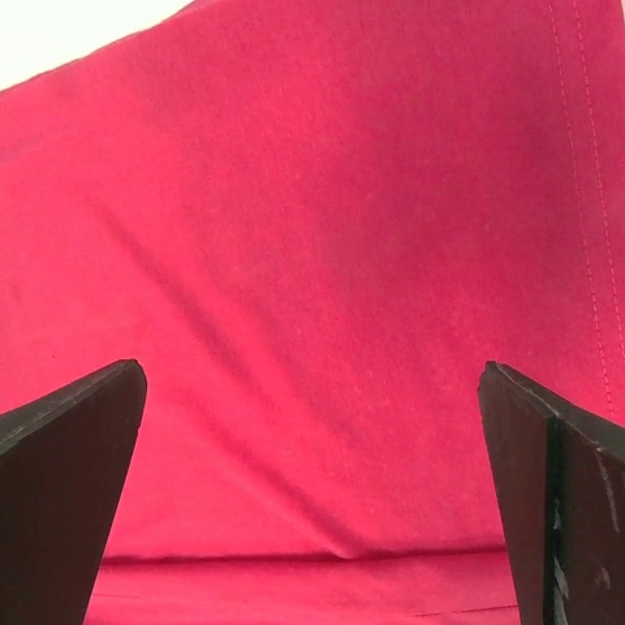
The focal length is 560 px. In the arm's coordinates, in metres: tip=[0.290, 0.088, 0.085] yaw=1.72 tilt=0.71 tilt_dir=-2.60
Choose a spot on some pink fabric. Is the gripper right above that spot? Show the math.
Pink fabric: pixel (302, 202)
Going straight down, the gripper lands at: (370, 315)
Gap right in the image ≈ -0.027 m
Gap up in the image ≈ 0.042 m
Image right, in the arm's axes = (cos(yaw), sin(yaw)) = (cos(1.72), sin(1.72)) = (-0.149, 0.989)
Image up, in the arm's axes = (-sin(yaw), cos(yaw)) = (-0.989, -0.149)
Move = gap right * image right + gap up * image up = -0.027 * (-0.149, 0.989) + 0.042 * (-0.989, -0.149) = (-0.038, -0.033) m
Goal = tip + move = (0.290, 0.088) + (-0.038, -0.033) = (0.252, 0.055) m
Length of the move = sqrt((-0.038)^2 + (-0.033)^2) = 0.050 m
Lined up (within 0.02 m)? 0.050 >= 0.02, so no
